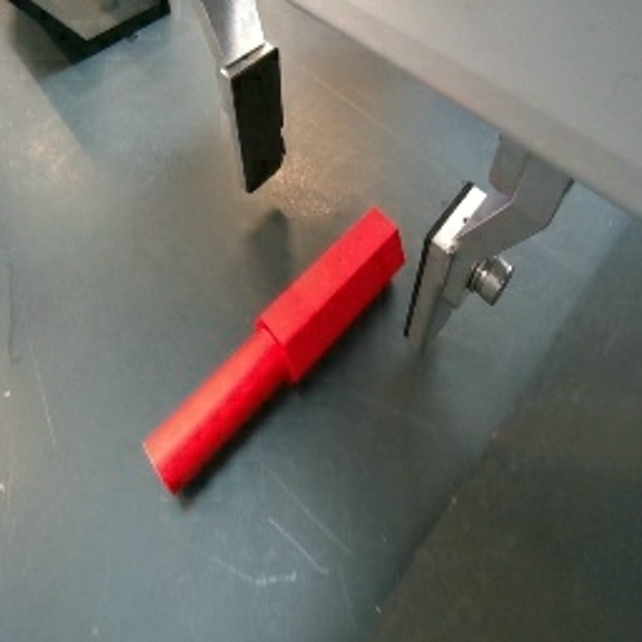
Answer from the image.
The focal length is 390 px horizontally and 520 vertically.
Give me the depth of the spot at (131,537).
11.6 centimetres
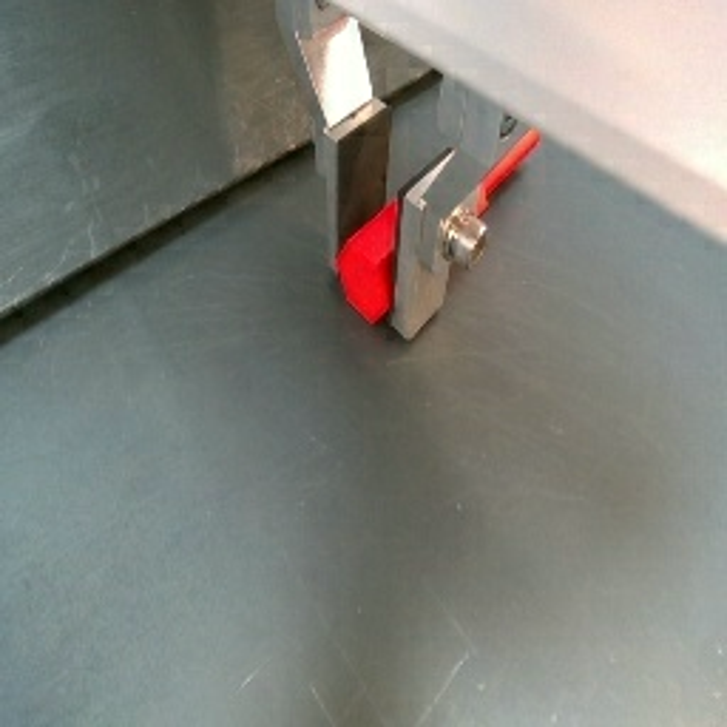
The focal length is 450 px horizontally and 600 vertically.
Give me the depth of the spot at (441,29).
7.5 centimetres
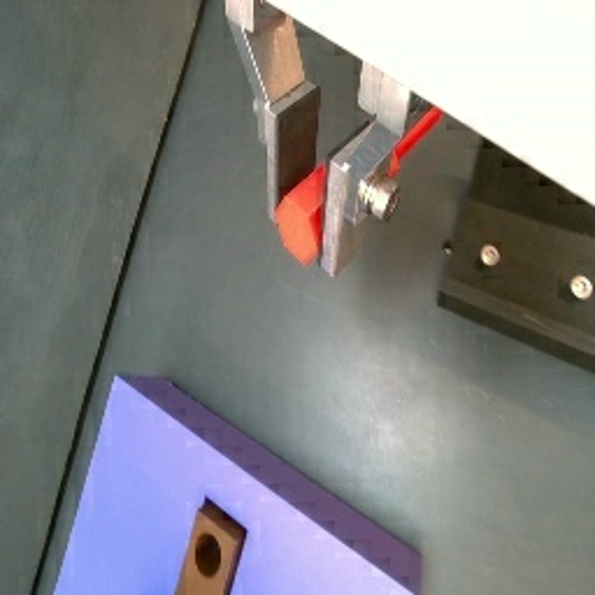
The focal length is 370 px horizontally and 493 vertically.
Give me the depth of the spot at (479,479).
22.7 centimetres
